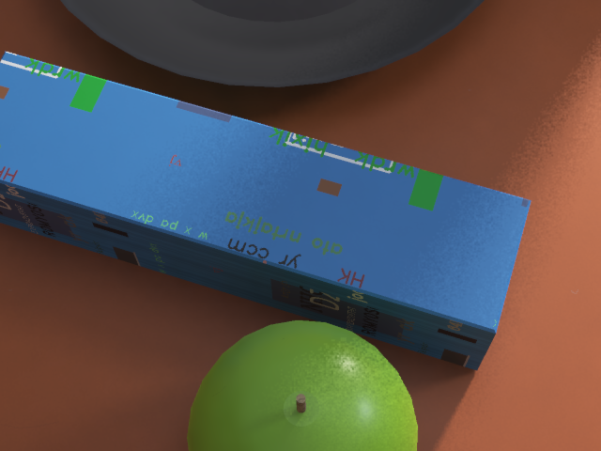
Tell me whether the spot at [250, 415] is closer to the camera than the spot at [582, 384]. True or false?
true

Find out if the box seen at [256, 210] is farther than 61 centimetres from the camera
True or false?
false

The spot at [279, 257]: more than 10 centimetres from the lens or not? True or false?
true

